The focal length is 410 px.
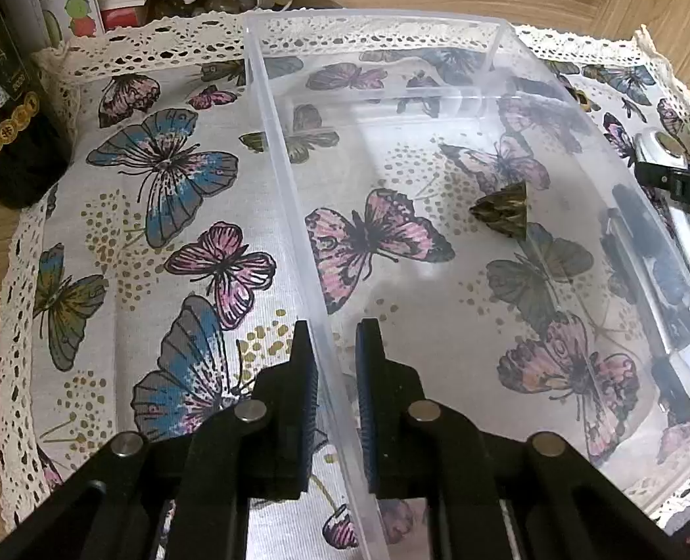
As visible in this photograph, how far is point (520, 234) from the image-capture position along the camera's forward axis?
214 millimetres

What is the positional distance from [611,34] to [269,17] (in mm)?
459

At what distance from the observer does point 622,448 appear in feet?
0.530

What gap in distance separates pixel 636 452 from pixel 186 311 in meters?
0.240

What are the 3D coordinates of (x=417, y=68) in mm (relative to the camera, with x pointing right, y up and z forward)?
(47, 132, 226)

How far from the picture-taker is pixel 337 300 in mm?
186

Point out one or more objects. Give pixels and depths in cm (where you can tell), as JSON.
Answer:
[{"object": "clear plastic bin", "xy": [470, 31]}, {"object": "butterfly cloth", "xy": [181, 175], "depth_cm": 20.7}]

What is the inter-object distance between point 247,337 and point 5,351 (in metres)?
0.133

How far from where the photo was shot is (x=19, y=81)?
5.73 inches

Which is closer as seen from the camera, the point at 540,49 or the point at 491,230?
the point at 491,230

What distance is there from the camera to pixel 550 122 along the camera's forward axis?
7.39 inches

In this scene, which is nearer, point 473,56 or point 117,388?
point 117,388

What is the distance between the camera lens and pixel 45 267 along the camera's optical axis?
0.175 meters

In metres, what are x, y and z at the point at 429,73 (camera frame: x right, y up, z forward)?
(0.055, 0.131, 0.232)

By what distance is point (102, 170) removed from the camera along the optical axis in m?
0.198

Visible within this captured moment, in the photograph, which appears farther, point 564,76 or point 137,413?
point 564,76

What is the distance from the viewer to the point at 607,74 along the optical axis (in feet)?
1.070

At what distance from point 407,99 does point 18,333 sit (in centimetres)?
28.1
